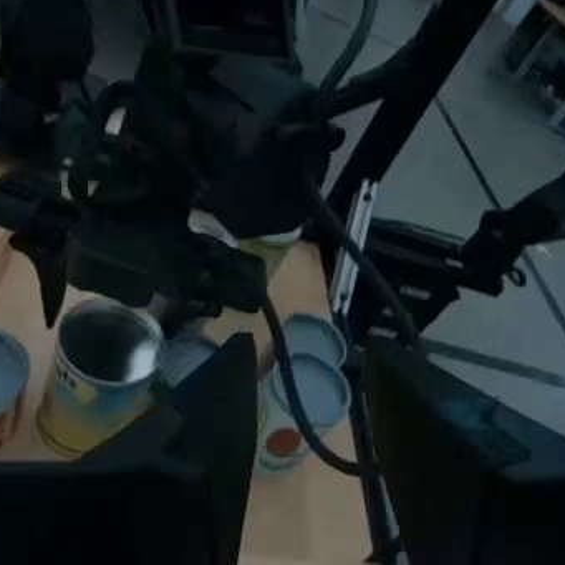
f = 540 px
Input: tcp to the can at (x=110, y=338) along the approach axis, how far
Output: 8.5 inches
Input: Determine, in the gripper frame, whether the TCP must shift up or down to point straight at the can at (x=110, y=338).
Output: down
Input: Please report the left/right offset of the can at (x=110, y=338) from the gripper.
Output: 4.5 inches to the left
